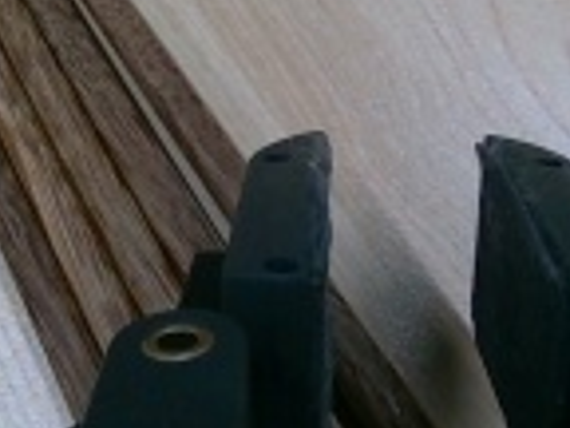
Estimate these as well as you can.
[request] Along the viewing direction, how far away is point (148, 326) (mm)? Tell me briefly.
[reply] The camera is separated from point (148, 326) by 73 millimetres.
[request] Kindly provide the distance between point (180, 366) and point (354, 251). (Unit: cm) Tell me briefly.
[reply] Point (180, 366) and point (354, 251) sit about 5.6 centimetres from each other.
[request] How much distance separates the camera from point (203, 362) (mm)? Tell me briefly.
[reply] In camera coordinates, point (203, 362) has a depth of 69 millimetres.
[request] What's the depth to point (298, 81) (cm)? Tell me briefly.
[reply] In this image, the depth of point (298, 81) is roughly 13.5 centimetres.
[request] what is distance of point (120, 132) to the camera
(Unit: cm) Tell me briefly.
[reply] Point (120, 132) appears at a camera distance of 13.3 centimetres.
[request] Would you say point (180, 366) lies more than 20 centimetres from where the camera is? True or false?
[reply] false
